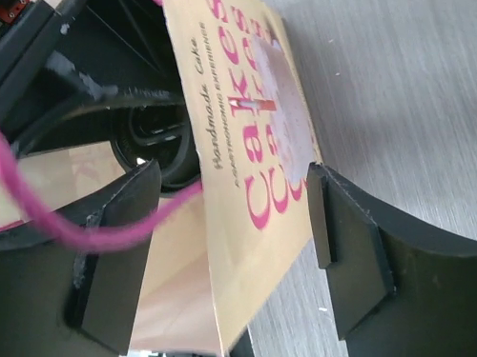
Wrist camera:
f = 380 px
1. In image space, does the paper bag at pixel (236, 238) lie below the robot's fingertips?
Yes.
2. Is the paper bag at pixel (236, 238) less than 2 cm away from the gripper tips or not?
No.
